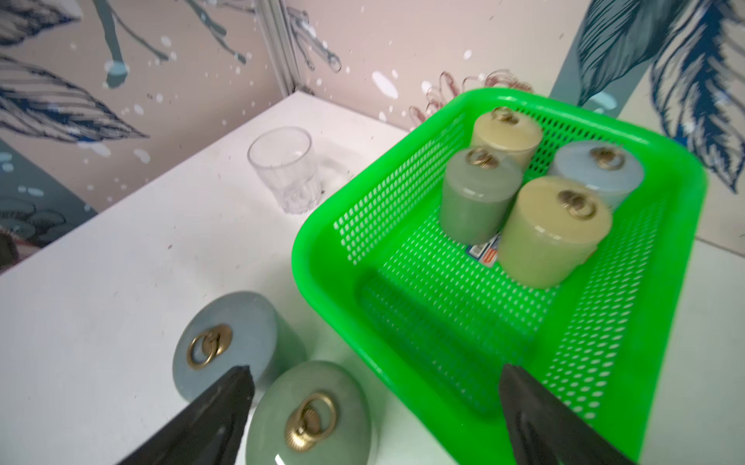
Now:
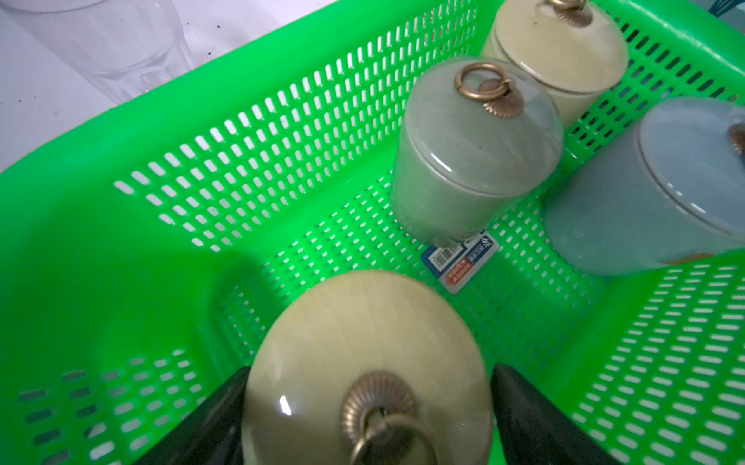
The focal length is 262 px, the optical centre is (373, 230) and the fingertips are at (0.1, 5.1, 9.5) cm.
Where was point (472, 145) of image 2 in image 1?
[482, 182]
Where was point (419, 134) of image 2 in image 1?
[456, 182]
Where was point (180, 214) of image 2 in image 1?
[347, 240]
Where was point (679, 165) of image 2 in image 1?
[573, 169]
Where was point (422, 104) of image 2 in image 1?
[454, 170]
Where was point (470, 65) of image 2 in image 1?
[470, 151]
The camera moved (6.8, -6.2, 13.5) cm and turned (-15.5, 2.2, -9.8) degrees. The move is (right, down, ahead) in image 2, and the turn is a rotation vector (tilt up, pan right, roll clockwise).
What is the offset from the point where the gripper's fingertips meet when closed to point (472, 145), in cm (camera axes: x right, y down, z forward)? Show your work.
Same point in image 1: (482, 182)
Lens distortion: small, but non-square pixels can throw off triangulation
Estimated depth ≈ 11.8 cm
Right of the camera ≈ 4.5 cm
Down from the camera ≈ -3.6 cm
Offset = (right, down, depth) - fingertips = (4.5, -3.6, 11.8) - (0.1, 5.1, 9.5) = (4.4, -8.7, 2.3) cm
Between the fingers? no
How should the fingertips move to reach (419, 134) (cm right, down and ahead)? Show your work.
Same point in image 1: (456, 182)
Lens distortion: small
With the camera's turn undone = (456, 182) rotated by (15.5, -2.2, 9.8) degrees = (465, 120)
Shift in x = 465 - 419 = 46 px
Pixels from centre = 465 - 373 = 92 px
Depth = (focal length × move right - pixels from centre × move ahead) / shift = (262 × 6.8 - 92 × 13.5) / 46 = (1781.6 - 1242) / 46 = 539.6 / 46 = 11.7 cm
Right of the camera ≈ 2.1 cm
Down from the camera ≈ -4.0 cm
Offset = (right, down, depth) - fingertips = (2.1, -4.0, 11.7) - (0.1, 5.1, 9.5) = (2.0, -9.1, 2.2) cm
Between the fingers? no
